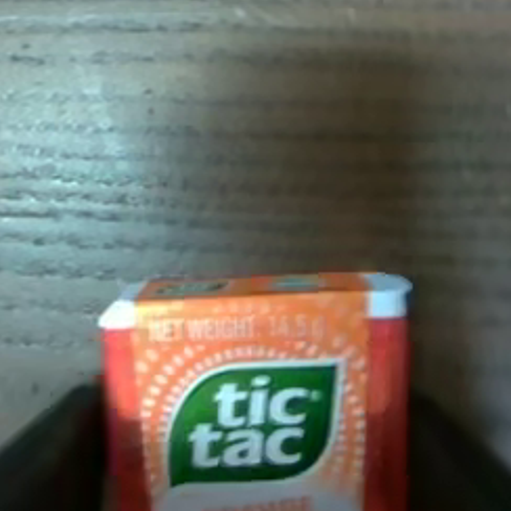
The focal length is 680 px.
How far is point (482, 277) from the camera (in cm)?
10.0
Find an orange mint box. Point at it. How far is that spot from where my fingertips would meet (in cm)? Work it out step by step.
Where the fingertips would meet: at (238, 435), depth ≈ 9.6 cm
Orange mint box: at (258, 361), depth ≈ 7.7 cm
Forward = object depth - fingertip depth = 7.7 - 9.6 = -1.9 cm
Right of the fingertips ≈ 0.2 cm
Down from the fingertips ≈ -1.6 cm
Total distance = sqrt(forward^2 + right^2 + down^2) = sqrt((-1.9)^2 + 0.2^2 + (-1.6)^2) = 2.5 cm
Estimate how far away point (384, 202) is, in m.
0.099
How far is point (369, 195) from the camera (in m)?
0.099
